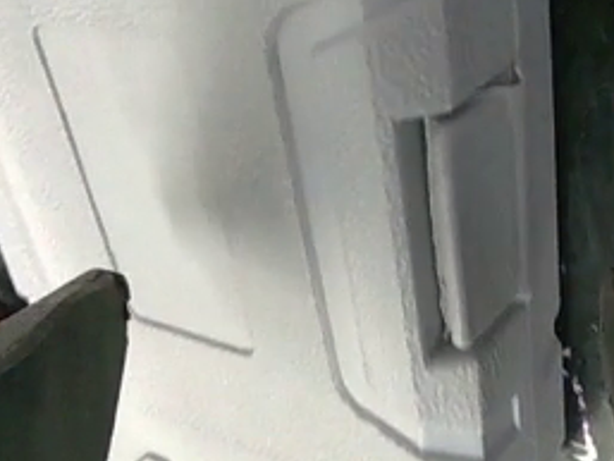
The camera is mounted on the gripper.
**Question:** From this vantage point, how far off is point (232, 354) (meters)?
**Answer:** 0.180 m

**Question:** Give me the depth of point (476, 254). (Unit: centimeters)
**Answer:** 14.4 cm

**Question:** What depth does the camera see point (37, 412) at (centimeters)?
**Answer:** 11.1 cm

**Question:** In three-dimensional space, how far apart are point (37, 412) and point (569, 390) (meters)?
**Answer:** 0.129 m

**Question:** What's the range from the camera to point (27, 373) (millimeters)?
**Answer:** 109 mm

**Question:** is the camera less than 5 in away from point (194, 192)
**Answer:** No

